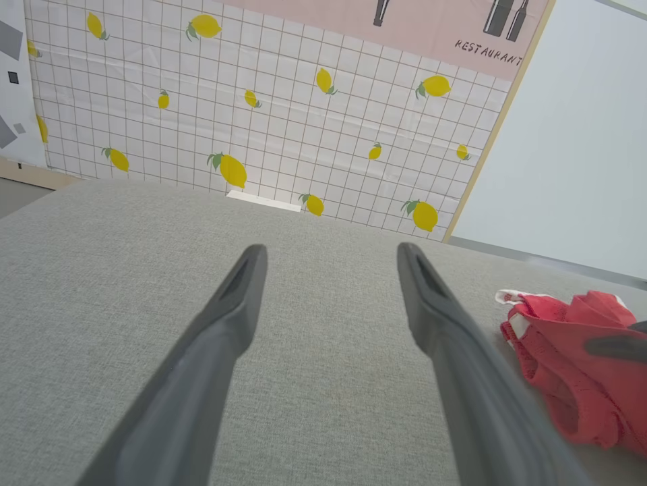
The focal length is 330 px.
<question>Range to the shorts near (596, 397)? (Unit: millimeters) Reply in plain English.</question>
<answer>Approximately 224 millimeters.</answer>
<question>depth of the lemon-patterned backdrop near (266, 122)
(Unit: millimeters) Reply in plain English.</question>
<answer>867 millimeters or so.</answer>
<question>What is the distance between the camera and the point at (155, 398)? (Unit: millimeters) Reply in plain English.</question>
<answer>Around 60 millimeters.</answer>
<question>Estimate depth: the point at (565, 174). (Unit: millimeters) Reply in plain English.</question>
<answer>Depth: 1035 millimeters.</answer>
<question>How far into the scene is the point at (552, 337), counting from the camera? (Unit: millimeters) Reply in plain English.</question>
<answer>Roughly 240 millimeters.</answer>
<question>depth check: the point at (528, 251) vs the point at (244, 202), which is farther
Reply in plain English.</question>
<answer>The point at (528, 251) sits farther back.</answer>
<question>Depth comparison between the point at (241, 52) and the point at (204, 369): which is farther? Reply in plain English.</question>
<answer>The point at (241, 52) is further away.</answer>
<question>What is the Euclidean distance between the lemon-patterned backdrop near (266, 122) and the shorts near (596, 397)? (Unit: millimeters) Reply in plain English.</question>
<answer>Somewhere around 847 millimeters.</answer>
